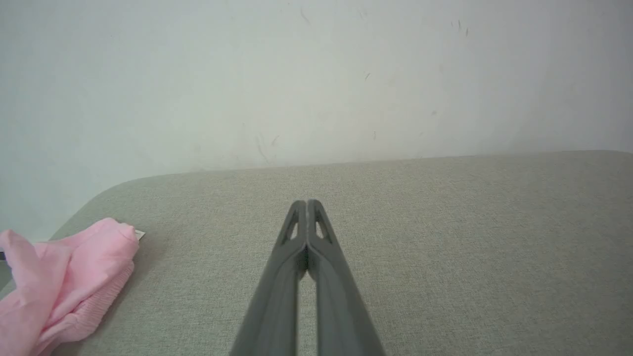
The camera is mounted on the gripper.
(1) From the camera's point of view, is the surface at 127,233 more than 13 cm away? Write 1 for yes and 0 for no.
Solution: 1
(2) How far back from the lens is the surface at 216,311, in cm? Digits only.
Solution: 21.6
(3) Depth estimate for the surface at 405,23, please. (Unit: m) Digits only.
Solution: 0.430
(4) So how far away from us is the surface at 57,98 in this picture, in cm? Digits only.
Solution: 48.0
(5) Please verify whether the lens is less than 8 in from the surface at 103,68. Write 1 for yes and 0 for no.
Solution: 0
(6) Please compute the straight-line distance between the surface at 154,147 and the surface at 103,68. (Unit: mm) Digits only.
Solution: 179
